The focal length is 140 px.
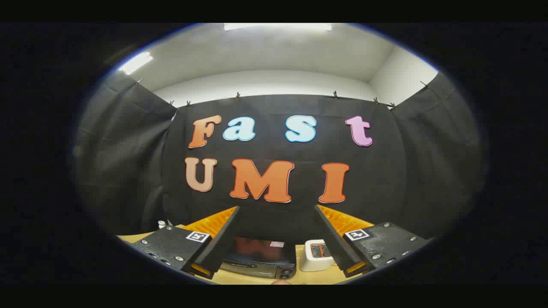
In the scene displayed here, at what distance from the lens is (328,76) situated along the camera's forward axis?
1.783 metres

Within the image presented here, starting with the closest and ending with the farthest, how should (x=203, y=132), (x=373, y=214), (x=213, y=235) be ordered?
(x=213, y=235) → (x=373, y=214) → (x=203, y=132)

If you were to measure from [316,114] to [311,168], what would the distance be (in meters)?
0.355

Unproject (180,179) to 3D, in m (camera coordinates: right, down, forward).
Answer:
(-0.656, 0.154, 0.779)

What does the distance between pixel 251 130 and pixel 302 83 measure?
4.935 feet

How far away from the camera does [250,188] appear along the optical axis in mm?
700

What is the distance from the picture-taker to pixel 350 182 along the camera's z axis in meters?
0.650

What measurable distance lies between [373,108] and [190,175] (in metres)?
1.304

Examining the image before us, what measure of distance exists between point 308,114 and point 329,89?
143.8 cm

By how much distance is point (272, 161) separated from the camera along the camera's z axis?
0.713m

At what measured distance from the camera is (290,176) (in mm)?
689

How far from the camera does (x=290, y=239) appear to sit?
0.634 metres

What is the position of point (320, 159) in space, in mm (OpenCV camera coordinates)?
(218, -2, 693)

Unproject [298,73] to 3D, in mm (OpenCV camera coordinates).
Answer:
(321, -1518, 1760)

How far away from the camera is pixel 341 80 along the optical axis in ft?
5.835

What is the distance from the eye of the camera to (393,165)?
2.092 feet

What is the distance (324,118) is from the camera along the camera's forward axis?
733mm

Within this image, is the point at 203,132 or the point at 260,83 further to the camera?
the point at 260,83

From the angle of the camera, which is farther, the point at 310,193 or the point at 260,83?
the point at 260,83

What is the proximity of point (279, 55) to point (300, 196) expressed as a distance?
2.137 metres

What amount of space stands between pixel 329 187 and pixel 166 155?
1135 mm

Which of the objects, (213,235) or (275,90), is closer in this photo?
(213,235)

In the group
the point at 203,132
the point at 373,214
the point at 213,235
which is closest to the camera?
the point at 213,235
